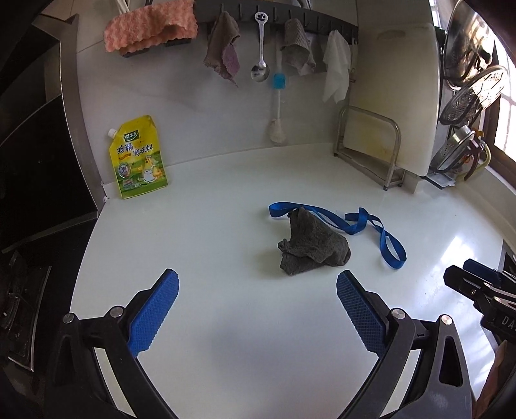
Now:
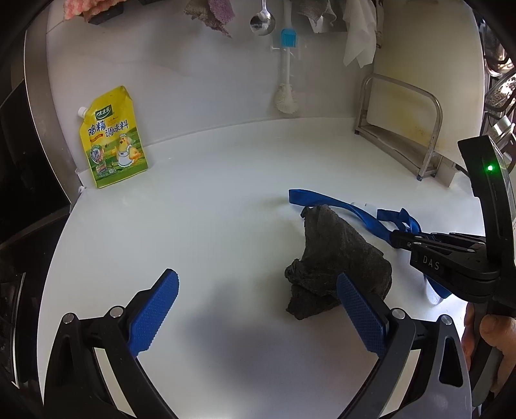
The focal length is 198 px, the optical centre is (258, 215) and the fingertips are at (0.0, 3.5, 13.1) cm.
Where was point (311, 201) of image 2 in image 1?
[293, 209]
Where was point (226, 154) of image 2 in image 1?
[230, 175]
